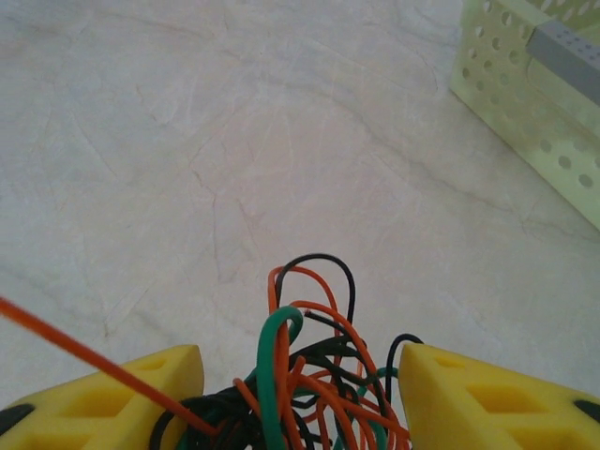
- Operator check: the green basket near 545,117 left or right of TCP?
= right
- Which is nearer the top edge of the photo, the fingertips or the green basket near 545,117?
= the green basket near 545,117
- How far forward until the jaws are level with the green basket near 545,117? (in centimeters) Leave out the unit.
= 14.2
